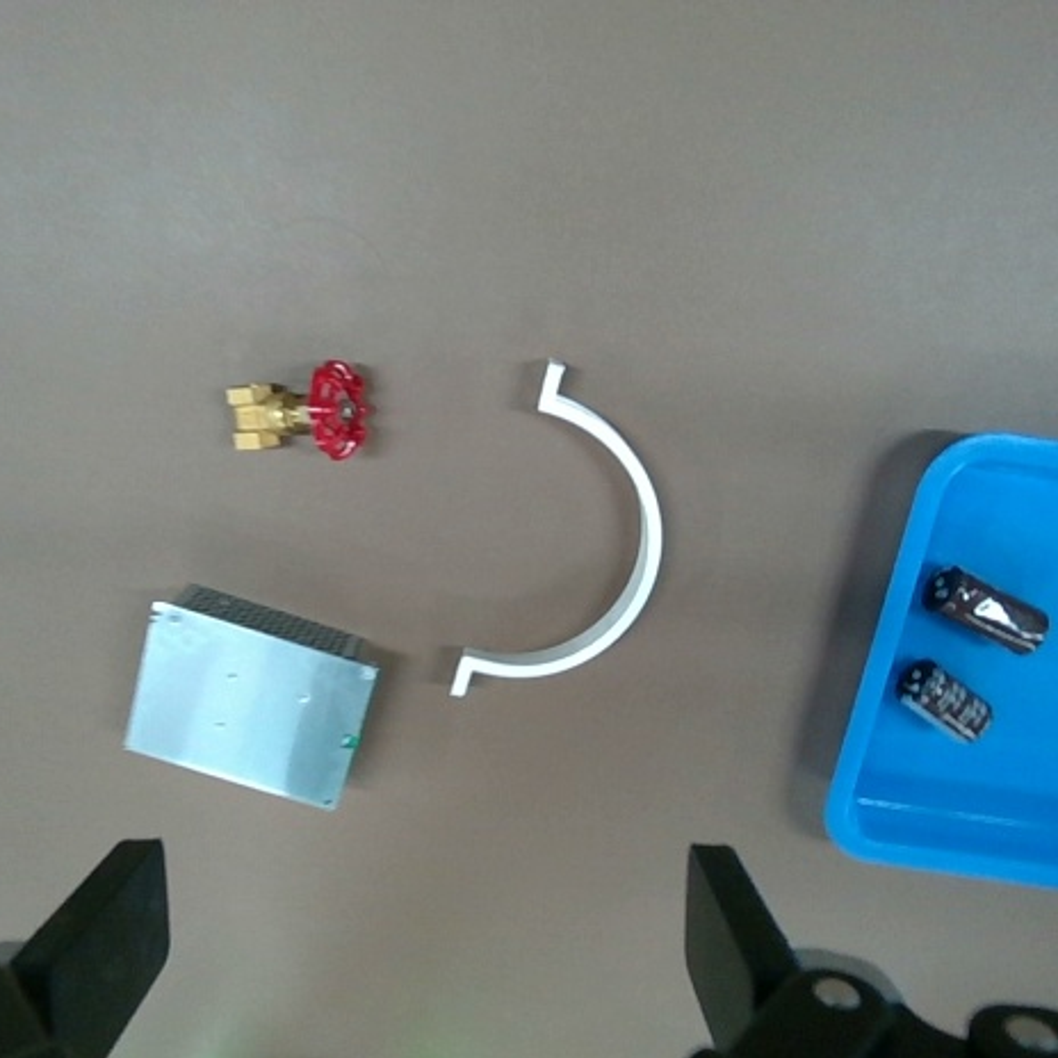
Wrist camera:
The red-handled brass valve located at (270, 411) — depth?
It's about 18.6in away.
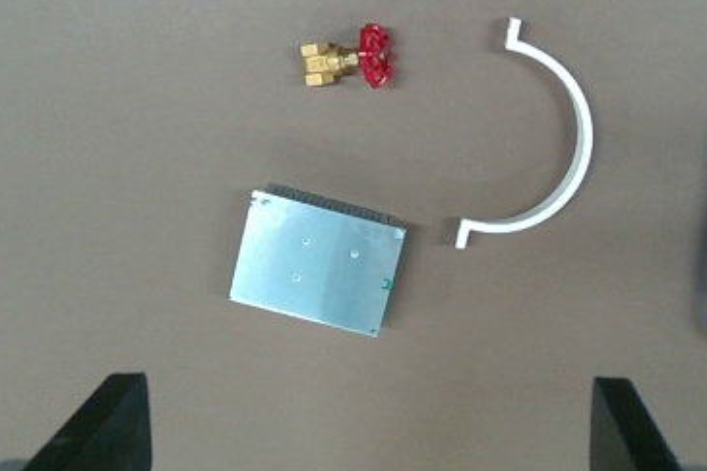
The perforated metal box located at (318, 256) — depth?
It's about 24.6in away.
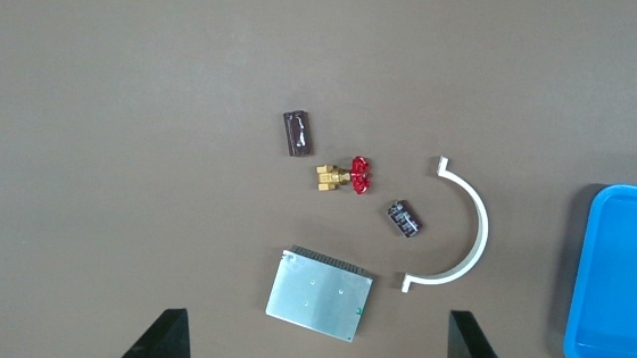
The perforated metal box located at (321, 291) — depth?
It's about 24.2in away.
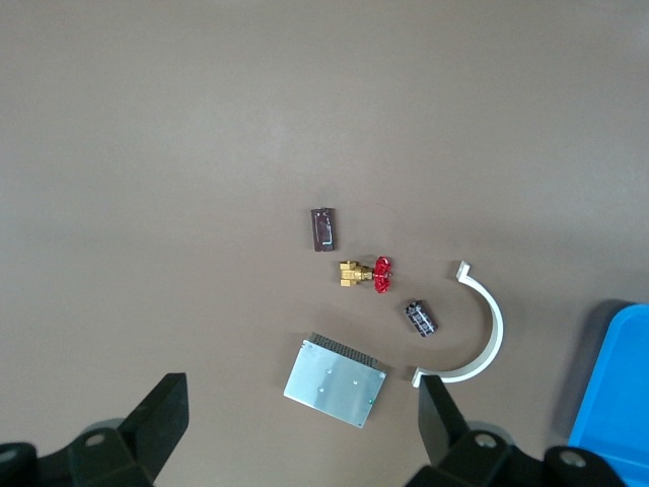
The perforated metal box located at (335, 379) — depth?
It's about 22.9in away.
